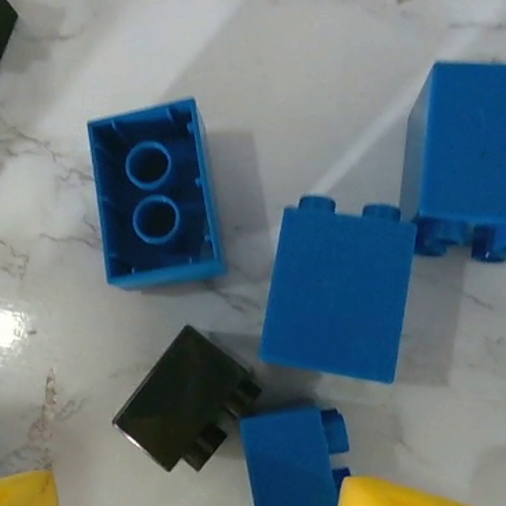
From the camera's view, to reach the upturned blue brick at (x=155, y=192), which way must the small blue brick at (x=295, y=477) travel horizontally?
left

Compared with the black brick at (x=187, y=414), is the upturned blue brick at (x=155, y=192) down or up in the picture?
up

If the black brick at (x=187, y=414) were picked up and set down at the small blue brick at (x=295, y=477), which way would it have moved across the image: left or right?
right

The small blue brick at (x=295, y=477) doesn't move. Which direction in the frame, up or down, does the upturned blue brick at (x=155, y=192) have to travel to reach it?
down

